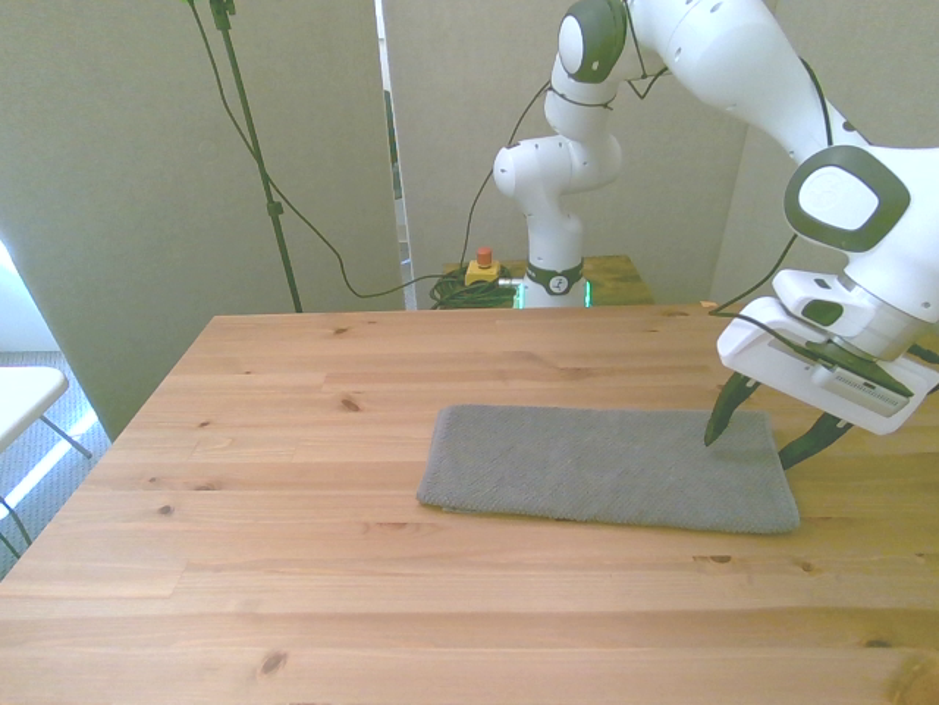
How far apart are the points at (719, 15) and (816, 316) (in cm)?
33.8
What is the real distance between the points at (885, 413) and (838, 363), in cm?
7.6
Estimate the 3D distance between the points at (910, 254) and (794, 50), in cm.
27.7
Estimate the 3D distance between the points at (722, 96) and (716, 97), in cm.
0.7
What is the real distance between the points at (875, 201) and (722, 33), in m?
0.25
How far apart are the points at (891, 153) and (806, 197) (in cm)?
7.1
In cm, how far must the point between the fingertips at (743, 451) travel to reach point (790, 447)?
4.9
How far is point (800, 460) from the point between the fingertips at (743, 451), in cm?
5.7
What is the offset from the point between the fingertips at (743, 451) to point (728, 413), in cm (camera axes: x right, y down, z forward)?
-3.1, -4.6, -3.3
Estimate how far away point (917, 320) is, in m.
0.49
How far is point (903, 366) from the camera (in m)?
0.54
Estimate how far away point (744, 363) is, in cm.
57.0
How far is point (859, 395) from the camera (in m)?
0.56
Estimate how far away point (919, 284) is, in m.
0.48
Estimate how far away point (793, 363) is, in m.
0.56
